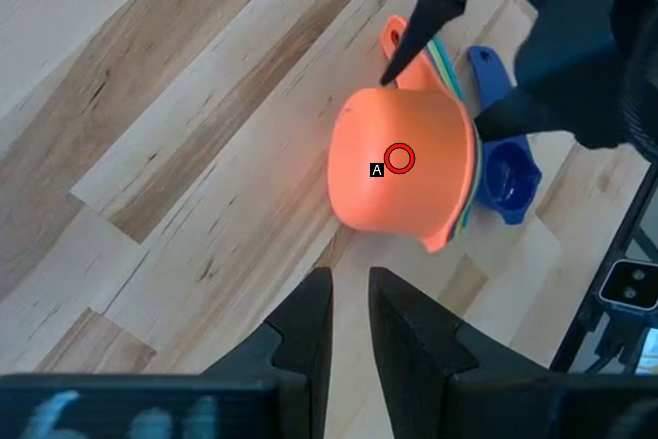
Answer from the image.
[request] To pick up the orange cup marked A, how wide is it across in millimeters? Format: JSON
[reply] {"result_mm": 80}
